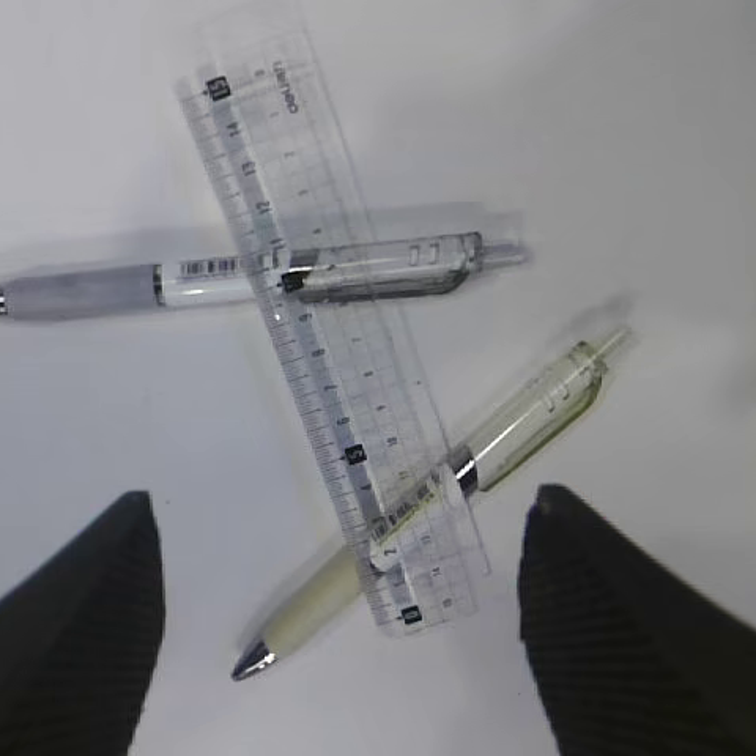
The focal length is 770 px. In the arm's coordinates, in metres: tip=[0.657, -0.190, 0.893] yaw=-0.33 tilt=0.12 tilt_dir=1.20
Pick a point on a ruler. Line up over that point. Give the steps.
Ruler: at (255, 106)
Spot straight below the gripper: (328, 337)
Offset right in the image ≈ -0.019 m
Offset up in the image ≈ 0.060 m
Image right, in the arm's axes = (cos(yaw), sin(yaw)) = (cos(-0.33), sin(-0.33)) = (0.946, -0.324)
Image up, in the arm's axes = (-sin(yaw), cos(yaw)) = (0.324, 0.946)
Move = offset right × image right + offset up × image up = -0.019 × (0.946, -0.324) + 0.060 × (0.324, 0.946) = (0.001, 0.063) m
Target = tip + move = (0.657, -0.190) + (0.001, 0.063) = (0.658, -0.127) m
Length of the move = √(0.001² + 0.063²) = 0.063 m
Lined up to begin with (within 0.02 m)? 0.063 ≥ 0.02, so no
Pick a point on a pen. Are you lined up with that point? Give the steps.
Pen: at (564, 389)
Spot straight below the gripper: (328, 337)
Offset right in the image ≈ 0.063 m
Offset up in the image ≈ -0.012 m
Image right, in the arm's axes = (cos(yaw), sin(yaw)) = (cos(-0.33), sin(-0.33)) = (0.946, -0.324)
Image up, in the arm's axes = (-sin(yaw), cos(yaw)) = (0.324, 0.946)
Move = offset right × image right + offset up × image up = 0.063 × (0.946, -0.324) + (-0.012) × (0.324, 0.946) = (0.056, -0.032) m
Target = tip + move = (0.657, -0.190) + (0.056, -0.032) = (0.713, -0.222) m
Length of the move = √(0.056² + (-0.032)²) = 0.064 m
Lined up (within 0.02 m)? 0.064 ≥ 0.02, so no
